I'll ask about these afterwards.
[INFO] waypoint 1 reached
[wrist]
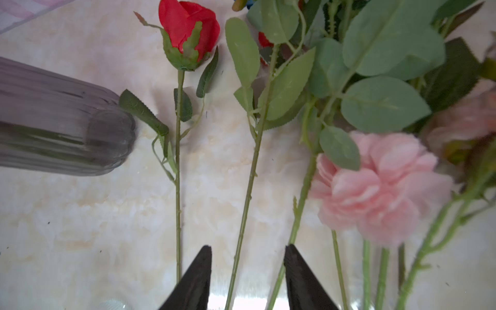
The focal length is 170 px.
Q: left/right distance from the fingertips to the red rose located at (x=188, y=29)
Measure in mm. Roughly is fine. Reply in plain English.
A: 53 mm left.
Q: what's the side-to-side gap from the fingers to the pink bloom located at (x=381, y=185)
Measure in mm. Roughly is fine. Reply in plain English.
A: Close to 79 mm right.
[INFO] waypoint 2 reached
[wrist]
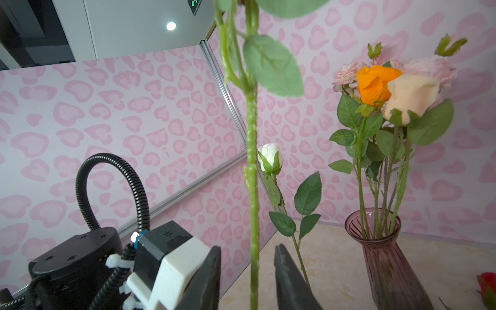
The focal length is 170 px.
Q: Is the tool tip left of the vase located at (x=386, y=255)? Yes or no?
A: yes
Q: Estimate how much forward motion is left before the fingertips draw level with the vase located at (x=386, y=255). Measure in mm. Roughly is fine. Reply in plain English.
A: That'd be 152 mm.
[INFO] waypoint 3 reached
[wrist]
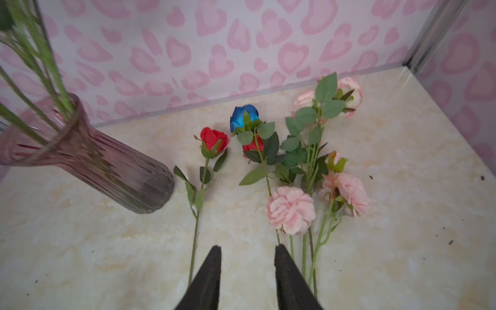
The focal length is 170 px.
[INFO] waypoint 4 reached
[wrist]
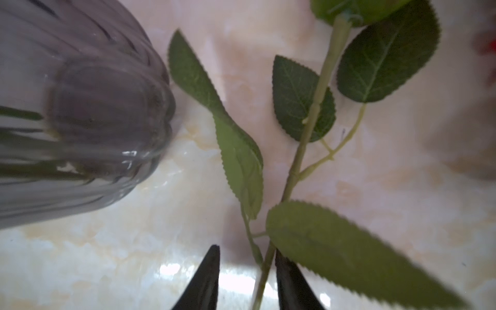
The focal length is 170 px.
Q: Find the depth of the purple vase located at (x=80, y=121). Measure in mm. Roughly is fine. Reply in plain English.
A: Close to 50 mm.
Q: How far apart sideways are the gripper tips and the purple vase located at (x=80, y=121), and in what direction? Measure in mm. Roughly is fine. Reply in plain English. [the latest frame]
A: I'd say 48 mm left.
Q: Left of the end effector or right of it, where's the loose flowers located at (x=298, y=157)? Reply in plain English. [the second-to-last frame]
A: Confirmed: right.
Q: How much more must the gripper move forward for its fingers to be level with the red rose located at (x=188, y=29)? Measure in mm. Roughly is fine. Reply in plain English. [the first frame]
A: Around 137 mm to go.
